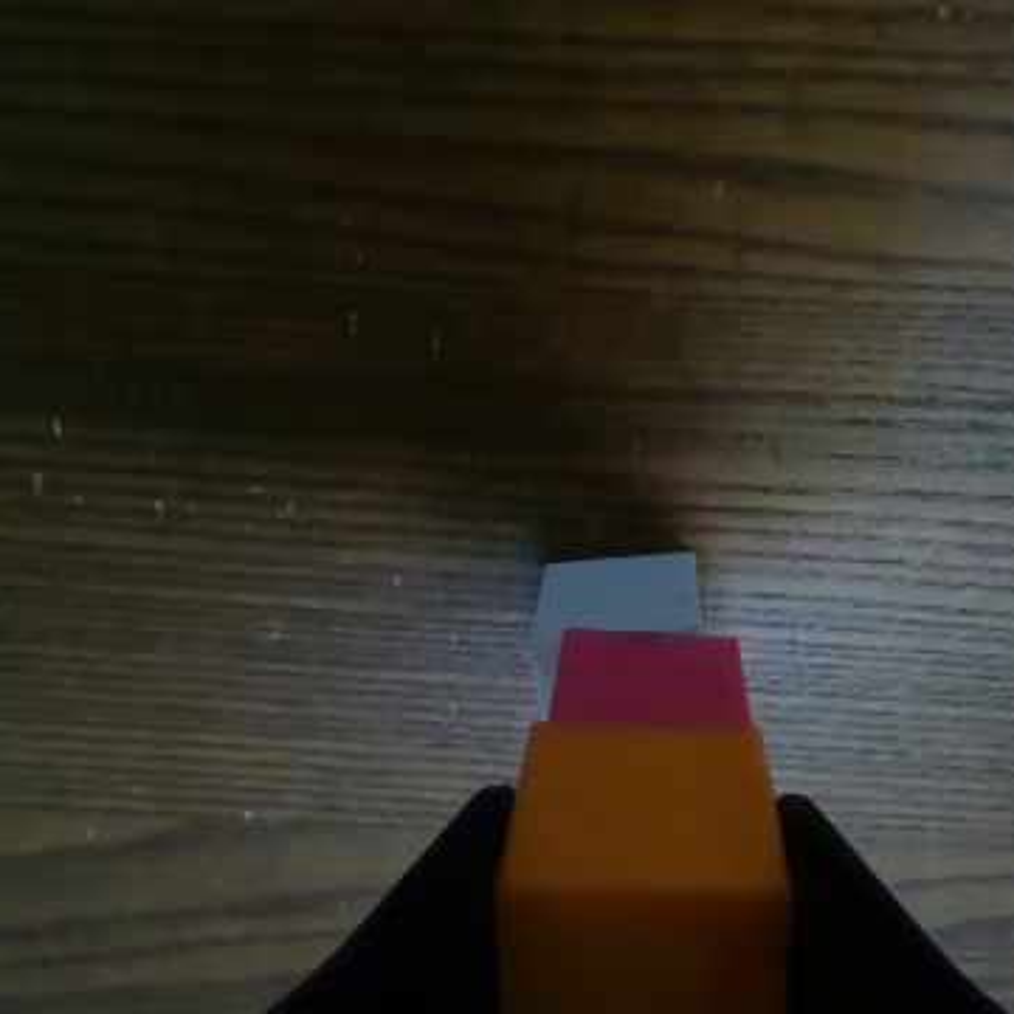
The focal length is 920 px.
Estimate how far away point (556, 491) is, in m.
0.153
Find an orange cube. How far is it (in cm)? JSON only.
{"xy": [643, 829], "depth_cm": 8.3}
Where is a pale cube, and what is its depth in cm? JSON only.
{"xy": [615, 595], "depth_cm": 15.1}
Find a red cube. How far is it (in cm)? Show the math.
Pixel: (652, 680)
Opposite edges: (557, 675), (745, 681)
Size in pixels = √((745 - 557)² + (681 - 675)²) = 188 px
Real size ≈ 2.5 cm
Distance = focal length · real size / size in pixels = 920 · 2.5 / 188 = 12.2 cm
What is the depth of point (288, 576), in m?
0.159
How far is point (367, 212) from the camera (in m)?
0.138
